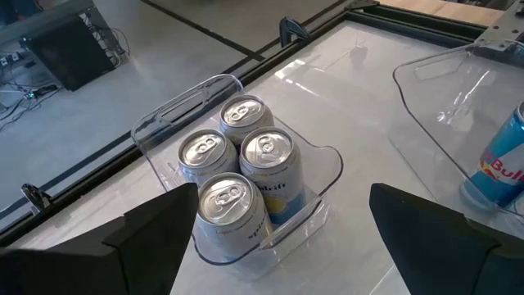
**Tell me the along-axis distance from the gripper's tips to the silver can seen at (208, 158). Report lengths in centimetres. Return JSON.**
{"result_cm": 16.7}

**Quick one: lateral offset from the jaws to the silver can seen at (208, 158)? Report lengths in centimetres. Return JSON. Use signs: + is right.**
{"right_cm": -7.0}

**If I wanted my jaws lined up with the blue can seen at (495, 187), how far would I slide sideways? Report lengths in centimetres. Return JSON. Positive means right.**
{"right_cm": 25.2}

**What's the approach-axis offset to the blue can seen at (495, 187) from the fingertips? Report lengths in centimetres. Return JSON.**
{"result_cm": 16.9}

